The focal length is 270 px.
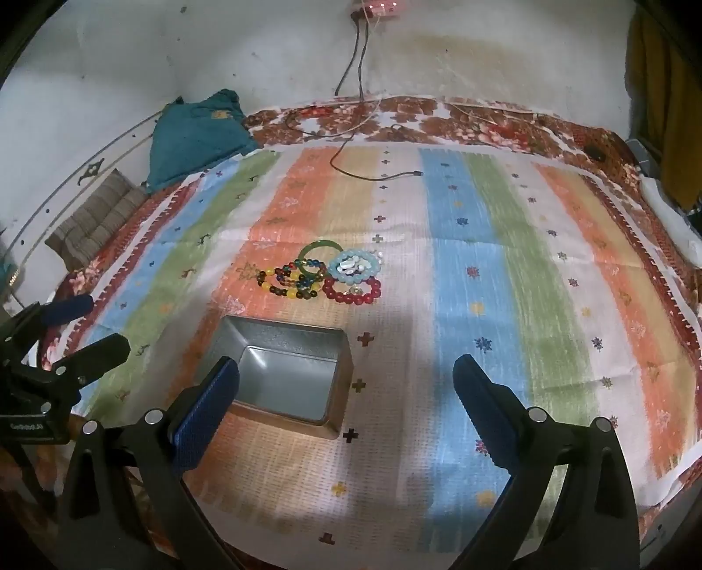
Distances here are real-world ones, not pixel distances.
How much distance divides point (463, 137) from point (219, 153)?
0.77 meters

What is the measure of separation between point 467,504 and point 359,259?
0.34m

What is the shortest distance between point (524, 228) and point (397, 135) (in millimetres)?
491

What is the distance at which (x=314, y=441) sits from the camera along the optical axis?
0.23 m

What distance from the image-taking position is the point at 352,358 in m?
0.30

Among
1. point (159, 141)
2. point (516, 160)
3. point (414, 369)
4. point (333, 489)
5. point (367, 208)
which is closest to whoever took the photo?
point (333, 489)

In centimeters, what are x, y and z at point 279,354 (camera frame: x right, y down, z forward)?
(-8.1, 7.7, 29.8)

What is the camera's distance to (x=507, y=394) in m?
0.08

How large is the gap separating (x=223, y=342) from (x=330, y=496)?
0.19 metres

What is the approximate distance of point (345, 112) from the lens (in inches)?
32.68

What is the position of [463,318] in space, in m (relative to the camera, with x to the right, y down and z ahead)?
(0.138, 0.038, 0.310)

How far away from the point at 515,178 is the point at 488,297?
40.2cm

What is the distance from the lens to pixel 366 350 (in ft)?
0.98

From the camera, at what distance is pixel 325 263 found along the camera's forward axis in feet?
1.29

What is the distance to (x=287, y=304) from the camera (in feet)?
1.16

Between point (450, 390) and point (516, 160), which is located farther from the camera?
point (516, 160)

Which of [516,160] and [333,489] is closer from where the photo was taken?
[333,489]

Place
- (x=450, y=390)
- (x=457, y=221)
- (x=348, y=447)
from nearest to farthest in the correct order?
1. (x=348, y=447)
2. (x=450, y=390)
3. (x=457, y=221)

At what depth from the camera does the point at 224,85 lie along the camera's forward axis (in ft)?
2.77

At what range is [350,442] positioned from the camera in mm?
230

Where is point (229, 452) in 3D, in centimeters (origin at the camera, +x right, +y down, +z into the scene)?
(-12.6, 17.3, 22.3)

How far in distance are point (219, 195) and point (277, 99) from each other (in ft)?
2.10

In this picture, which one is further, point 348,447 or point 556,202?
point 556,202
